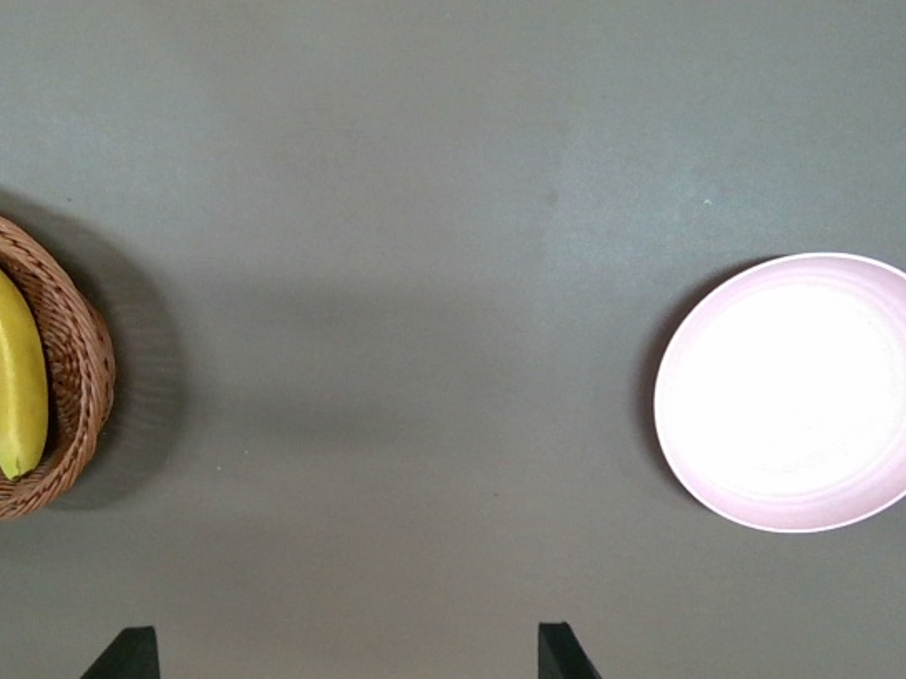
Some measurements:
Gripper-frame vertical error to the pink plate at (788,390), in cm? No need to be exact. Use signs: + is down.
-3
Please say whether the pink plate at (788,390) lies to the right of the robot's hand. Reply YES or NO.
YES
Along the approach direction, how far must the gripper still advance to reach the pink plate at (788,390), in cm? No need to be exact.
29
